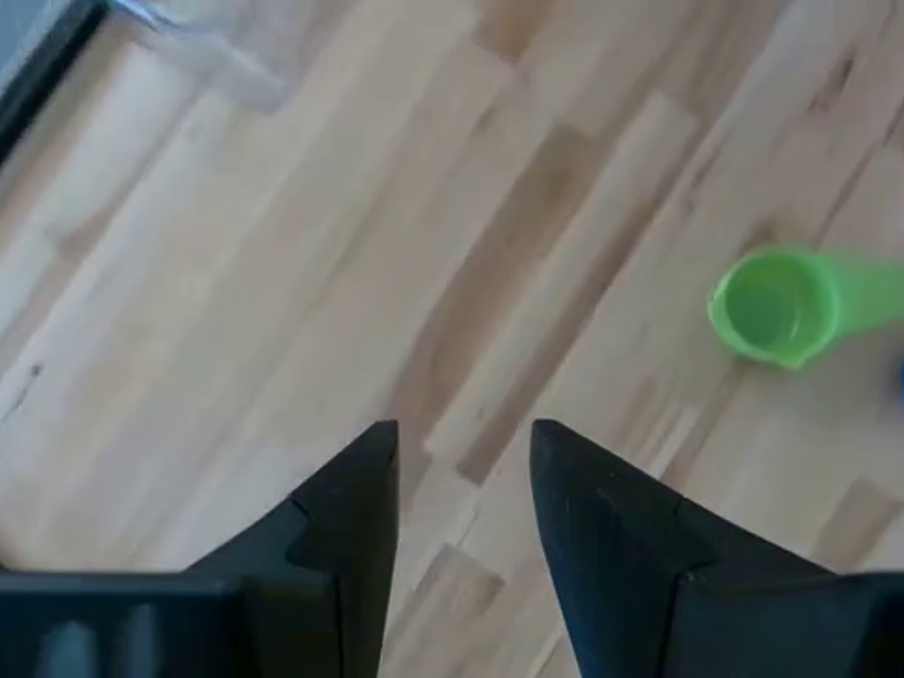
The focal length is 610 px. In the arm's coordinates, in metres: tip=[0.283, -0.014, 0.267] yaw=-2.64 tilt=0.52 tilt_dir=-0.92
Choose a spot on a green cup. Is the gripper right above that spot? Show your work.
Green cup: pixel (774, 307)
Going straight down, the gripper lands at: (473, 447)
Offset right in the image ≈ 0.187 m
Offset up in the image ≈ 0.082 m
Image right, in the arm's axes = (cos(yaw), sin(yaw)) = (cos(-2.64), sin(-2.64)) = (-0.877, -0.481)
Image up, in the arm's axes = (-sin(yaw), cos(yaw)) = (0.481, -0.877)
Move = offset right × image right + offset up × image up = 0.187 × (-0.877, -0.481) + 0.082 × (0.481, -0.877) = (-0.125, -0.162) m
Target = tip + move = (0.283, -0.014) + (-0.125, -0.162) = (0.158, -0.176) m
Distance to move = √((-0.125)² + (-0.162)²) = 0.205 m
Lined up (within 0.02 m)? 0.205 ≥ 0.02, so no
